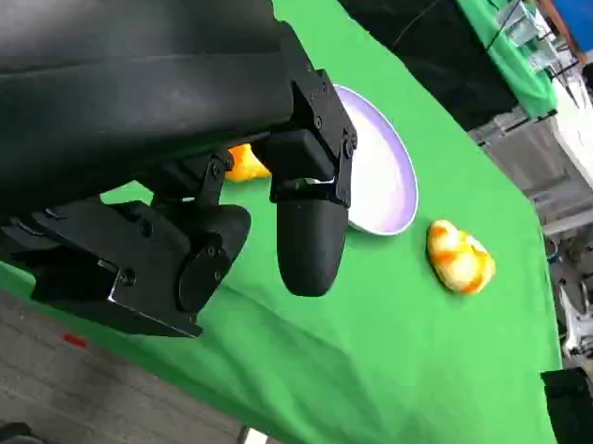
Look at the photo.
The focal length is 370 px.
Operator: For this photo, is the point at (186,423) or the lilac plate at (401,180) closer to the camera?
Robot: The lilac plate at (401,180).
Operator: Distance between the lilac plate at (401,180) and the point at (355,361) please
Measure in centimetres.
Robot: 25.2 centimeters.
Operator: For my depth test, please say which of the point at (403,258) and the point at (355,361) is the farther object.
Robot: The point at (403,258).
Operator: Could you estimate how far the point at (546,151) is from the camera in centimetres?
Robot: 343.4 centimeters.
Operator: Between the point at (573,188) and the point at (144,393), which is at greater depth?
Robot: The point at (573,188).
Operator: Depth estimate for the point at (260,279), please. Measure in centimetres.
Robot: 31.0 centimeters.
